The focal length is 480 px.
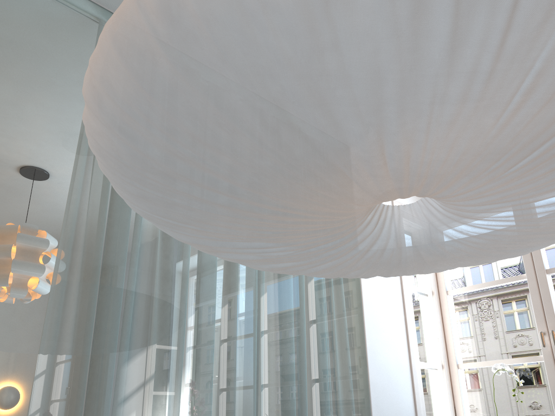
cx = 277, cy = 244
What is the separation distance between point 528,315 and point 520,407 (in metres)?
10.5

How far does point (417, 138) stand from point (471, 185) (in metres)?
0.21

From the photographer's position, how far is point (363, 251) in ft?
4.25

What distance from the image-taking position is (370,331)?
2.88 meters

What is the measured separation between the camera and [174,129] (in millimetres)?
835

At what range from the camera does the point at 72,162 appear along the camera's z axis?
185 cm

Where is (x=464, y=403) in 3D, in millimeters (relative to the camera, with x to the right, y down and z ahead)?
(7894, 6737, 20263)

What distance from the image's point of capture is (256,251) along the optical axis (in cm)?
129

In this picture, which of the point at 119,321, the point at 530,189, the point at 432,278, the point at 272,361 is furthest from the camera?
the point at 432,278

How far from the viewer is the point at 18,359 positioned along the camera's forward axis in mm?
1542

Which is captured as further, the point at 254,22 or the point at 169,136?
the point at 169,136

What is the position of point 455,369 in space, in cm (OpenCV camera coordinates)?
(125, 88, 336)

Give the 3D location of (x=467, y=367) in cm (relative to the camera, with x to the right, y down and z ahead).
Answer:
(131, 85, 331)

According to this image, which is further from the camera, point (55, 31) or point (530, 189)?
point (55, 31)

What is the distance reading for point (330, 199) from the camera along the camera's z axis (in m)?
0.98

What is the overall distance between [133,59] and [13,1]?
1.51m

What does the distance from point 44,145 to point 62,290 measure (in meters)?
0.55

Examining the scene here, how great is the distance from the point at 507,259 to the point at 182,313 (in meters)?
63.7

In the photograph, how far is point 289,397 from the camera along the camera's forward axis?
90.2 inches

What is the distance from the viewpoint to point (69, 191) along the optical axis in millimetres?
1813

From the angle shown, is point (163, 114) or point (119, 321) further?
point (119, 321)

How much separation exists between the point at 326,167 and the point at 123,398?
1296 mm

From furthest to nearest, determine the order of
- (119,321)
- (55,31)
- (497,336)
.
1. (497,336)
2. (55,31)
3. (119,321)
